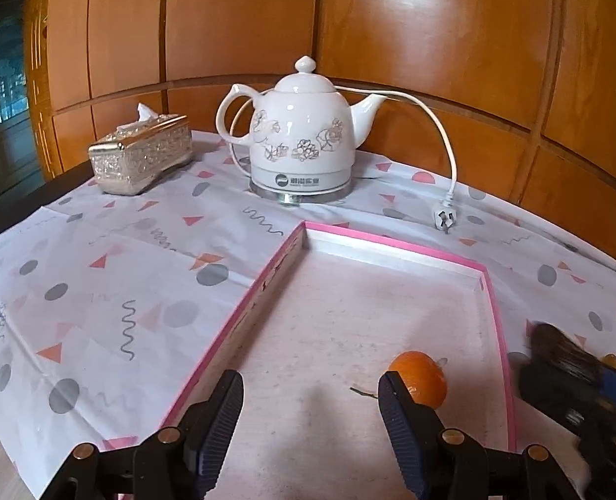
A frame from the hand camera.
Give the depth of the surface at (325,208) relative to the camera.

about 37.9 centimeters

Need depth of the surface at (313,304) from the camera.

about 24.1 centimeters

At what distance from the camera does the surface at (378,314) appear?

about 23.6 centimeters

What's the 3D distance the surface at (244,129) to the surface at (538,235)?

about 57.2 centimeters

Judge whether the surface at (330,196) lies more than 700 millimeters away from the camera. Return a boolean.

false

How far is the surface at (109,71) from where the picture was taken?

about 61.7 centimeters

